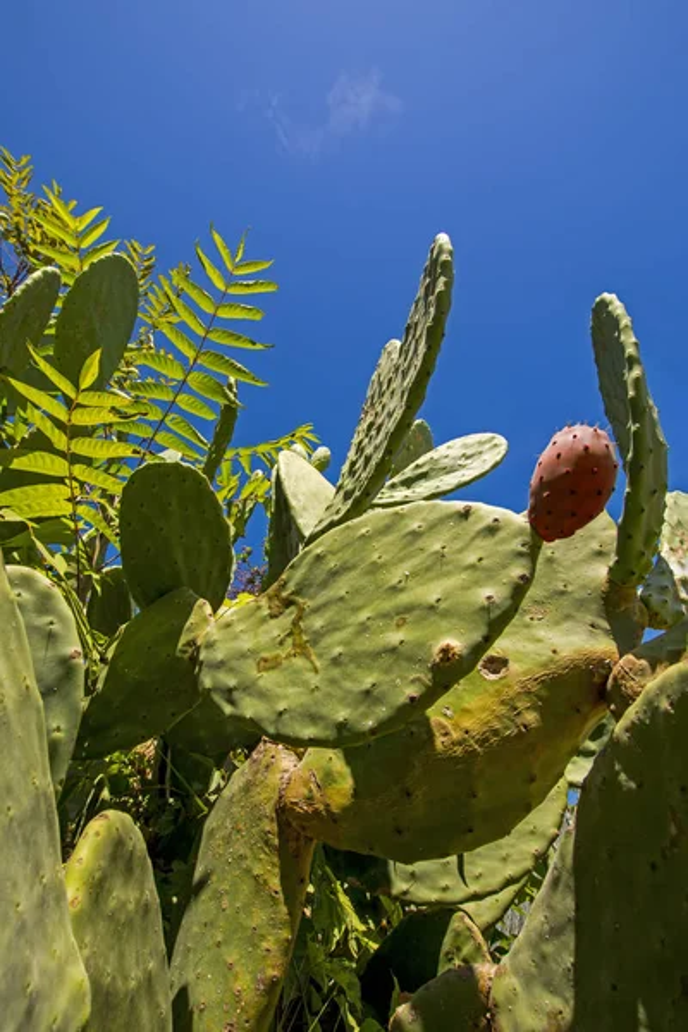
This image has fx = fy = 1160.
Prompt: Camera distance of the surface at (109, 597)? In meters, please. Tell me briefly.
Response: It's about 0.985 meters away.

Prompt: What's the distance from my viewpoint to the red prickly pear fruit at (571, 482)? In meters, please. Tell me briefly.
Response: Maybe 0.707 meters.

Prompt: What's the depth of the surface at (559, 671) in this frame? In meters, please. Tell me briefly.
Response: 0.765 meters.

Prompt: Let me know the depth of the green cactus pad at (479, 726). In meters, please. Tell me briefly.
Response: I'd say 0.748 meters.

Prompt: what is distance of the surface at (307, 635) to the camera
In meters, please. Tell me briefly.
Response: Somewhere near 0.733 meters.

Prompt: Based on this photo, what's the distance between the red prickly pear fruit at (571, 482) and the green cactus pad at (479, 726)? In meters, please. Tell me briefly.
Response: The distance is about 0.170 meters.

Prompt: distance camera the surface at (422, 778)
In meters, please. Tell me briefly.
Response: The depth is 0.739 meters.

